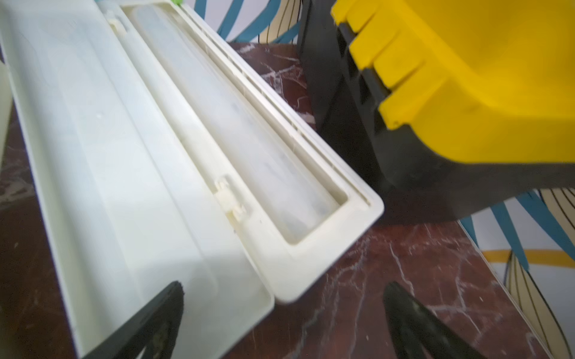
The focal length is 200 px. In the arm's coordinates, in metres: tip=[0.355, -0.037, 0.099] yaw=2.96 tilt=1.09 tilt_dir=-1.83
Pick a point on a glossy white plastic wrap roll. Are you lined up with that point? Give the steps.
Glossy white plastic wrap roll: at (298, 203)
Spot straight below the gripper: (281, 294)
Gap right in the image ≈ 0.012 m
Gap up in the image ≈ 0.053 m
Image right, in the arm's axes = (cos(yaw), sin(yaw)) = (cos(2.96), sin(2.96)) = (-0.984, 0.181)
Image up, in the arm's axes = (-sin(yaw), cos(yaw)) = (-0.181, -0.984)
Move = gap right * image right + gap up * image up = 0.012 * (-0.984, 0.181) + 0.053 * (-0.181, -0.984) = (-0.021, -0.050) m
New position = tip + move = (0.355, -0.037) + (-0.021, -0.050) = (0.334, -0.087) m
Distance to move = sqrt((-0.021)^2 + (-0.050)^2) = 0.054 m
Lined up (within 0.02 m)? 0.054 >= 0.02, so no
